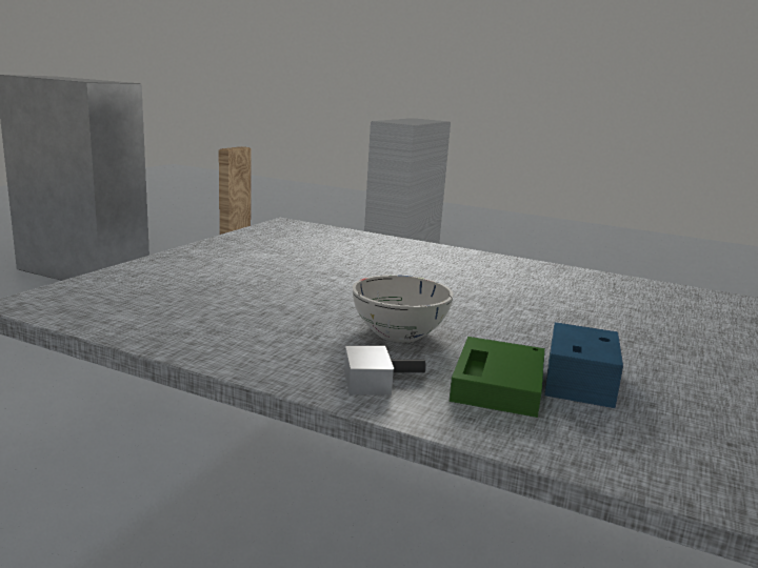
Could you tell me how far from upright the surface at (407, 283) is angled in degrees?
9
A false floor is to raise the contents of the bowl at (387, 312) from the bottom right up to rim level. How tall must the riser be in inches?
2.3
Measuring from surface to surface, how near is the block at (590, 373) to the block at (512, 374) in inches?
0.2
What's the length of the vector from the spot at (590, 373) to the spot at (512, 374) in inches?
3.5
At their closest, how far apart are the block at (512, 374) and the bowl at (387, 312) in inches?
1.8
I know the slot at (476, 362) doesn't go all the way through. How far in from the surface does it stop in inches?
0.6
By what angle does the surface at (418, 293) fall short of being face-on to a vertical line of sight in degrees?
70
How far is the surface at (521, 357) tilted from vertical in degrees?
90
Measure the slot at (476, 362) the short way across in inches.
0.8
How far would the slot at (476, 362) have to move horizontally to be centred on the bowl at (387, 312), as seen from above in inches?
6.8
